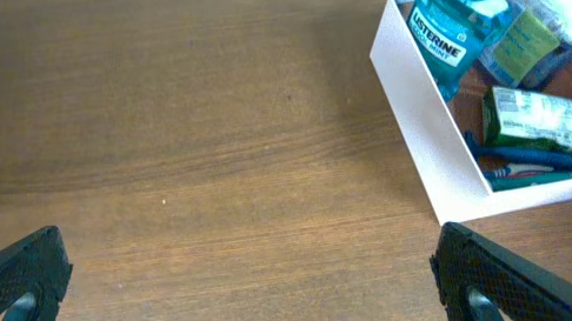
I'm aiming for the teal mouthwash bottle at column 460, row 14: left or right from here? Right.
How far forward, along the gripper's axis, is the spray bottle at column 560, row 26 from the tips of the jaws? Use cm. About 23cm.
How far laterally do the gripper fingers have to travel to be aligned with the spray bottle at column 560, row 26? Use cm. Right: 24cm.
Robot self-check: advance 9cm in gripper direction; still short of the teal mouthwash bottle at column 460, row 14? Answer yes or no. Yes.
